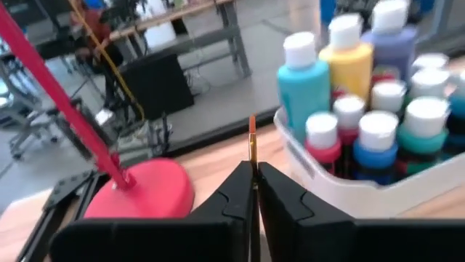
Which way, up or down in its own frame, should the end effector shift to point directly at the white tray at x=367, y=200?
down
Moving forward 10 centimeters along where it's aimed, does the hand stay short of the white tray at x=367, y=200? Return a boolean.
false
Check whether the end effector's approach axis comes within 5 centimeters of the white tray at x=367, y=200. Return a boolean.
false
